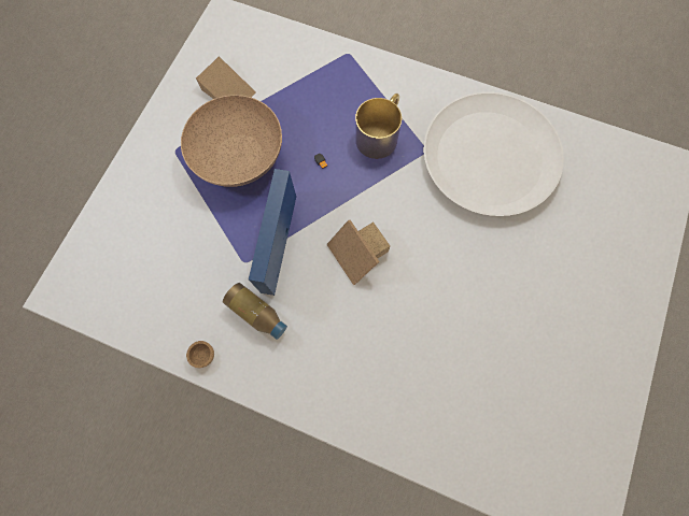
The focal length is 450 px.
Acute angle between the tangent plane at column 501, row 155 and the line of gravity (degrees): 90
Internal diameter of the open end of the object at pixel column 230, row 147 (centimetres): 18
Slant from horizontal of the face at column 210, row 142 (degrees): 40
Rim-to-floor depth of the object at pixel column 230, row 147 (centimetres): 6
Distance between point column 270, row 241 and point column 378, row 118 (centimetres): 36
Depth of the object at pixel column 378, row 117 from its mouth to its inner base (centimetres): 8
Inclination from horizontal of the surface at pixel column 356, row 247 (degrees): 50
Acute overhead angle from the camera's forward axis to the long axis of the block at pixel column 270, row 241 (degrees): 12
